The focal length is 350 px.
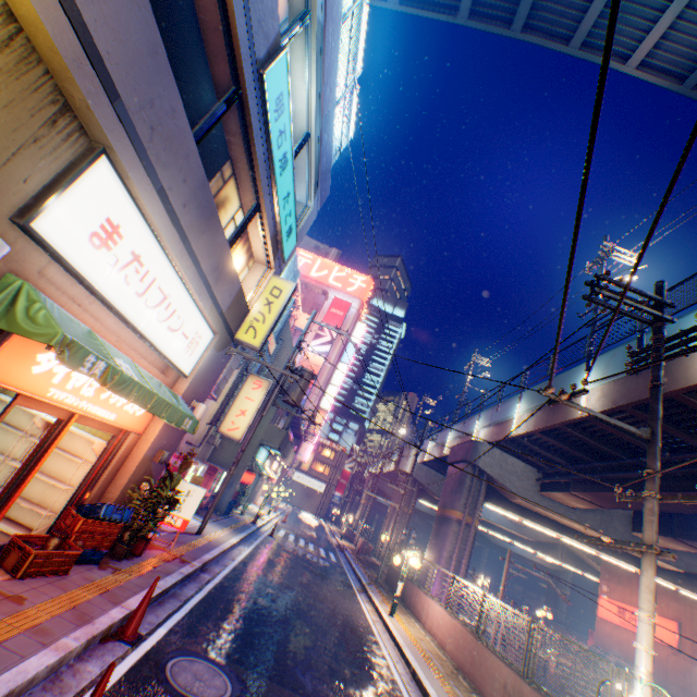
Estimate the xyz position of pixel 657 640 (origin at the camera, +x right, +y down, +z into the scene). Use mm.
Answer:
(20418, 19338, 23047)

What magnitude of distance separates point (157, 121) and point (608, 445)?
61.4ft

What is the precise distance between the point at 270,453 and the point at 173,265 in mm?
21943

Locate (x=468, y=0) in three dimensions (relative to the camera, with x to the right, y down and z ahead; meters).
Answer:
(5.53, -15.98, 16.00)

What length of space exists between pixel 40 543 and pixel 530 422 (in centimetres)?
1796

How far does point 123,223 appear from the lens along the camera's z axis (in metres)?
5.00

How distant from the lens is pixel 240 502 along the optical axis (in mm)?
23484

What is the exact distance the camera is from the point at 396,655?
1002 cm

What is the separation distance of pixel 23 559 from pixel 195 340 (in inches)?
188

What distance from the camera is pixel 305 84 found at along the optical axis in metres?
8.81

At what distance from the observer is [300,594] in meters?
11.7

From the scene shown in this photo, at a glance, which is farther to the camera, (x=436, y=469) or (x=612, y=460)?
(x=436, y=469)

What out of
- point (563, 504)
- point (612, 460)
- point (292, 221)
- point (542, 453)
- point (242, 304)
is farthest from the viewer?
point (563, 504)

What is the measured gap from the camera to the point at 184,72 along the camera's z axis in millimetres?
5633

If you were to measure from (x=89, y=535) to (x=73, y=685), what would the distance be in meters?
3.06

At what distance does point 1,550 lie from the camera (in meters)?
5.74

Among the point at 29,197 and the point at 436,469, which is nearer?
the point at 29,197

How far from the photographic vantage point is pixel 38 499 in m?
7.09

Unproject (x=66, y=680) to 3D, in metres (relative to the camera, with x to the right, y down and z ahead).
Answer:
(-3.33, 3.93, 4.12)

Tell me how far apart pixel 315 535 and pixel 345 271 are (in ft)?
114

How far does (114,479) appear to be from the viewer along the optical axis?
25.6 ft

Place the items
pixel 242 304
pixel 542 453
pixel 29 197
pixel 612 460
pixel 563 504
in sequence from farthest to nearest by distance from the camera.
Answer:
pixel 563 504 → pixel 542 453 → pixel 612 460 → pixel 242 304 → pixel 29 197

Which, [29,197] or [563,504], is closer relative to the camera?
[29,197]
